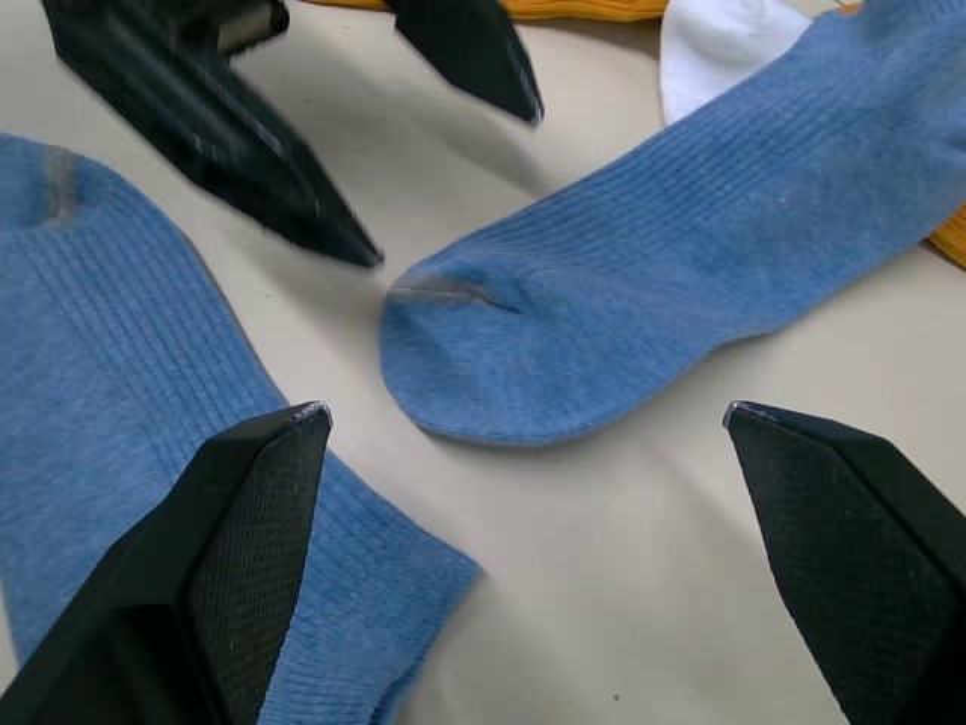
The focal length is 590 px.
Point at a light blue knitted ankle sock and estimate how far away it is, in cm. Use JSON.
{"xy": [559, 316], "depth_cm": 16.9}
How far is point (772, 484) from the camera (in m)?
0.088
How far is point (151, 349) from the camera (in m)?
0.156
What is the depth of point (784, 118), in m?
0.186
